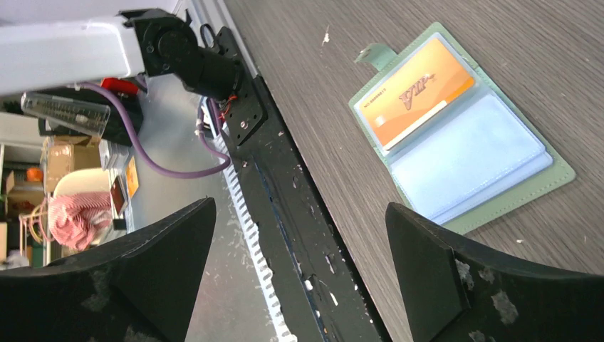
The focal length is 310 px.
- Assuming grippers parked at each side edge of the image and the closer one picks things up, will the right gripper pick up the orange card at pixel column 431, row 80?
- yes
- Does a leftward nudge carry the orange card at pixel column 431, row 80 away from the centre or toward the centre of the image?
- toward the centre
